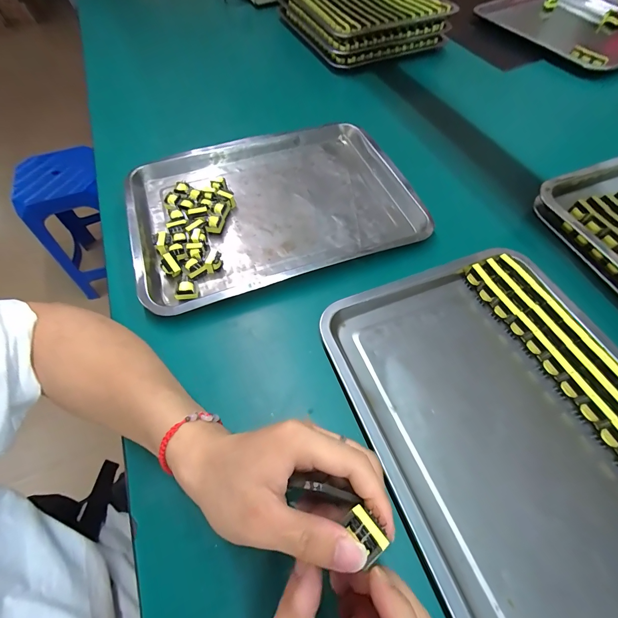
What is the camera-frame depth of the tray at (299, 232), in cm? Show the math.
Edge pixels: (132, 265), (408, 181)
True size across the line of sight ≈ 41.5 cm
Apparent size = √((408 - 132)² + (265 - 181)²) = 288 px
Focal length ≈ 310 px
Depth = focal length × true size / apparent size = 310 × 41.5 / 288 = 44.7 cm
